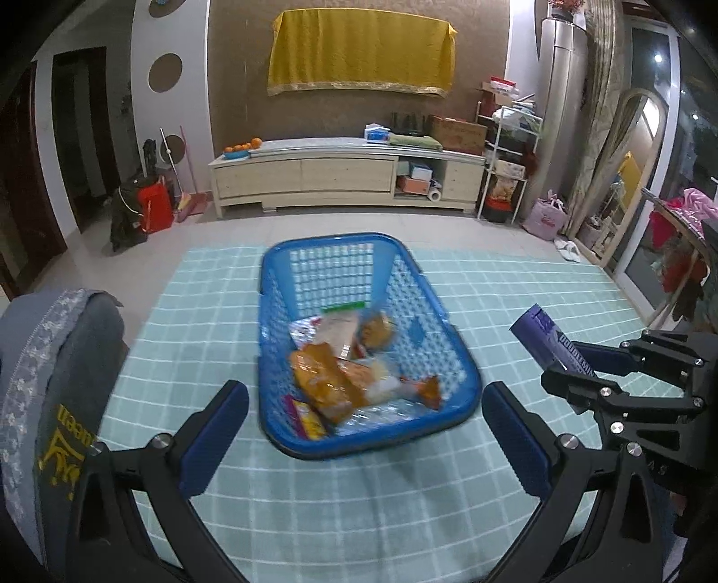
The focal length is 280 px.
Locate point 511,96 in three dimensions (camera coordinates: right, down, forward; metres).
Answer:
(0.957, -1.331, 1.214)

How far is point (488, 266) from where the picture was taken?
53.4cm

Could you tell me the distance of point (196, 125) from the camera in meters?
1.291

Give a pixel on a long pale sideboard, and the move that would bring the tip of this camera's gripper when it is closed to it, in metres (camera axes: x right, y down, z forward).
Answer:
(345, 175), offset (-0.103, -0.751, 1.310)

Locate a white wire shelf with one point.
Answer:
(491,158)

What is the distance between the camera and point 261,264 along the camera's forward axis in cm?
29.3

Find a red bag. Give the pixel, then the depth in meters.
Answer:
[155, 209], 1.336 meters

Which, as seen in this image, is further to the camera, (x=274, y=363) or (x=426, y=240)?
(x=426, y=240)

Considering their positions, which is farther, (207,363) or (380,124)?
(380,124)

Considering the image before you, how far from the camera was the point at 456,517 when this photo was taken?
0.209 meters

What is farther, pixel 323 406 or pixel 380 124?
pixel 380 124

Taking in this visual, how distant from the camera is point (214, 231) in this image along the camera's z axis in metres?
1.415

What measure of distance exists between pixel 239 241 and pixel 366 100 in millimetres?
1155

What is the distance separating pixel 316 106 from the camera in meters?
1.386

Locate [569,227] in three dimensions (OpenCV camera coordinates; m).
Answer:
(1.504, -0.549, 1.554)

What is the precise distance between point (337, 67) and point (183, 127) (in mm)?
1069

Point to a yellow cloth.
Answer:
(359, 52)

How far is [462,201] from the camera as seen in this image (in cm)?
160.5

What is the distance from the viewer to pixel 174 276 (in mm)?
457

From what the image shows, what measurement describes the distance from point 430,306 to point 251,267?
1.171 feet

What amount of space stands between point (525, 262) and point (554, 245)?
1356 millimetres
